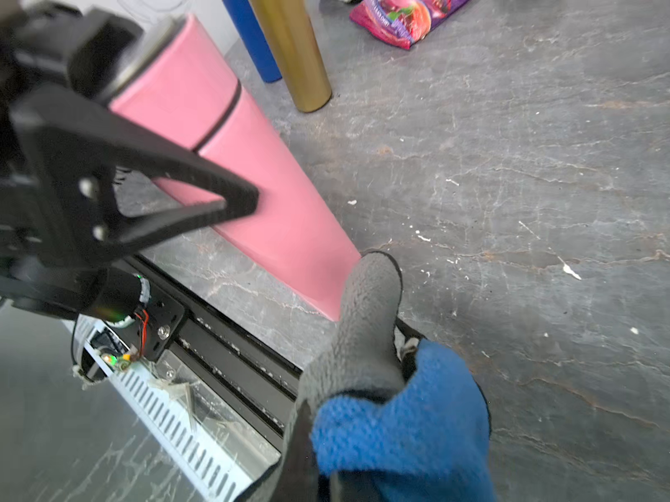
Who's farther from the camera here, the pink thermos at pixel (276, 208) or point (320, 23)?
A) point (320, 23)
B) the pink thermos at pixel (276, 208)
A)
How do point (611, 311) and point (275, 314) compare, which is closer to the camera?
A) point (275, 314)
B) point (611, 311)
B)
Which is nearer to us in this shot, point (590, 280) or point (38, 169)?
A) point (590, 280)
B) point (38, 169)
B)
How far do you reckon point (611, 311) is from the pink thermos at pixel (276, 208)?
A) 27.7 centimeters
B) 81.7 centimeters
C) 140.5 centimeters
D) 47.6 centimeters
A)
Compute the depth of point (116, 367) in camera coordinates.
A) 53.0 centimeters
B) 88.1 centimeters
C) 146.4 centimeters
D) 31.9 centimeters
D)
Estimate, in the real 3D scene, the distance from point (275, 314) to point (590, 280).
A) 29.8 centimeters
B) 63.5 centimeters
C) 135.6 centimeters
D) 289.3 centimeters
A)
